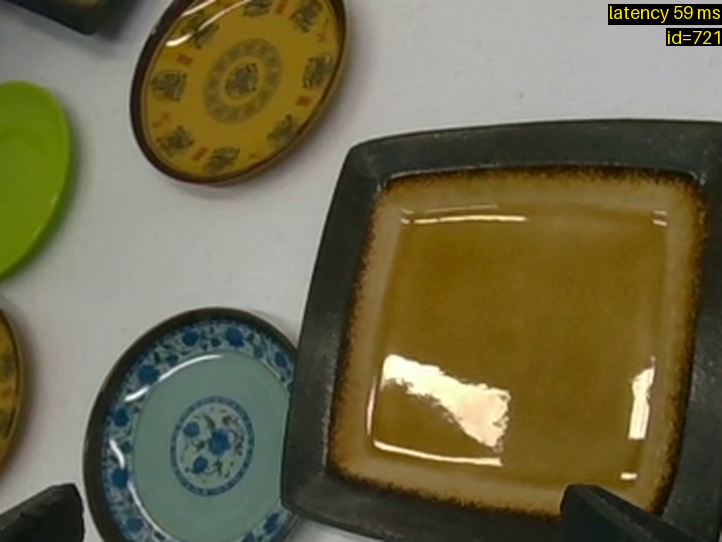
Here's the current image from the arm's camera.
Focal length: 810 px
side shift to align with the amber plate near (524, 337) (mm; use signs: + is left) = -92
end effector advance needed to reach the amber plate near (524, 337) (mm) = 176
